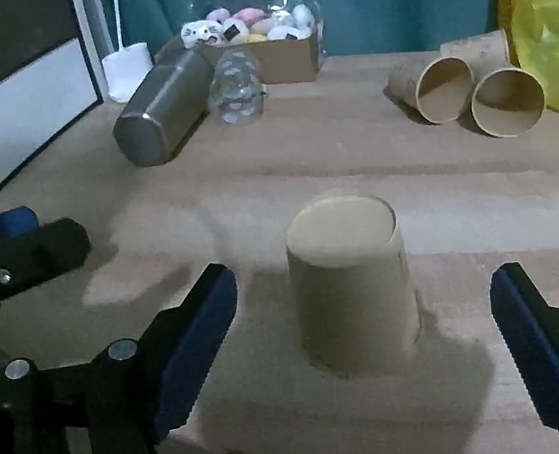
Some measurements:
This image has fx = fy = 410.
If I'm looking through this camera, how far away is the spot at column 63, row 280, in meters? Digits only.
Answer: 0.319
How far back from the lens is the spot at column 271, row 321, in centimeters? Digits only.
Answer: 25.1
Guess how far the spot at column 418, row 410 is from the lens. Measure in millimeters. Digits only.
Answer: 183
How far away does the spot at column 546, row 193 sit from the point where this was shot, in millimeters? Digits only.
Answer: 268
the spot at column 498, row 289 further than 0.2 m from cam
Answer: no
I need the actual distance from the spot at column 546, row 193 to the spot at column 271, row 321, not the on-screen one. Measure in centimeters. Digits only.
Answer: 22.8
